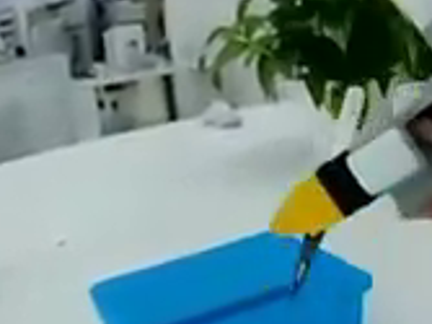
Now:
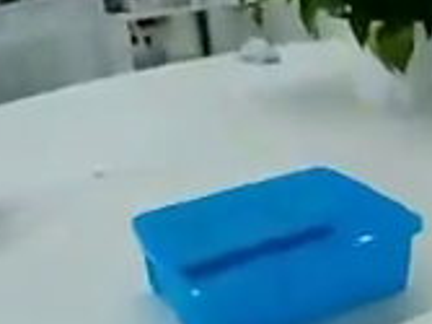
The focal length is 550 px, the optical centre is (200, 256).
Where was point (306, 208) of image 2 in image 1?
[261, 272]
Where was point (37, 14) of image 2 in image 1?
[4, 80]
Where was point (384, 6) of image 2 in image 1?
[338, 66]
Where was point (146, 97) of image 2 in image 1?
[107, 164]
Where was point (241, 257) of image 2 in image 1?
[198, 323]
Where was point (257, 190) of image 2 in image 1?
[212, 256]
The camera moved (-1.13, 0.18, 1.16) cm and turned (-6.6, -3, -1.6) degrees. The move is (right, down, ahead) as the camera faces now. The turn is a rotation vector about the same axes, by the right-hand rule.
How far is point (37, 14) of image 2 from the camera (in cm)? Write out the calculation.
Match in image 1: (4, 80)
Lens distortion: too large to triangulate
Depth ≈ 150.3 cm
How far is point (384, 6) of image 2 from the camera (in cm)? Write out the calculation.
Match in image 1: (338, 66)
Lens distortion: too large to triangulate
Depth ≈ 65.2 cm
